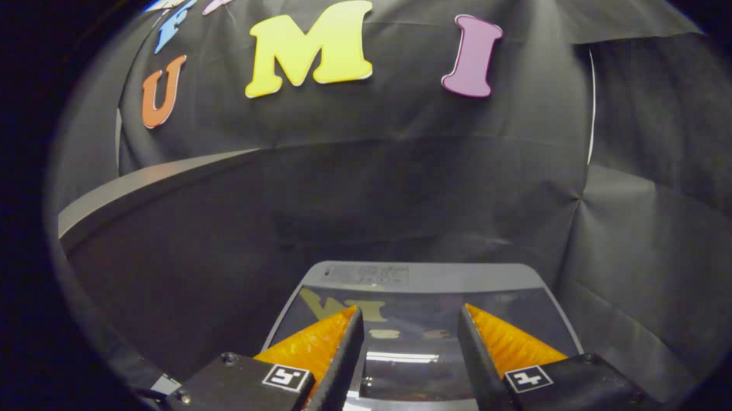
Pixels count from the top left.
How much distance separates the camera from the booth wall at (x=394, y=187) in centimeters?
Answer:
59.4 cm
How much distance separates the camera from pixel (x=229, y=98) in centimeters?
Answer:
54.5 cm
How much distance separates the camera from pixel (x=330, y=100) in centimeters?
Answer:
52.5 cm
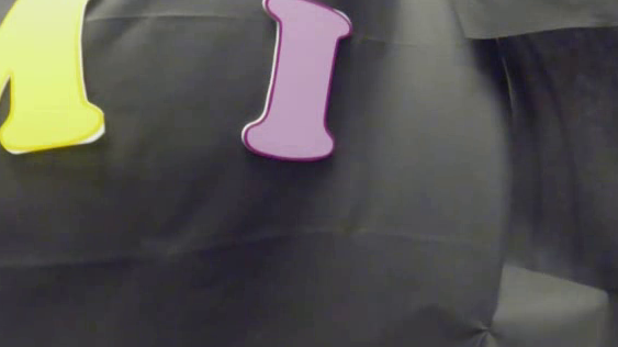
How much distance separates the camera from the black cloth wall at (x=166, y=262) in centimeters?
Answer:
43.9 cm
How much distance separates the camera from pixel (x=473, y=104) in centimeters?
Answer:
50.0 cm
How much distance separates the camera from pixel (x=224, y=93) in centimeters?
Answer:
46.0 cm
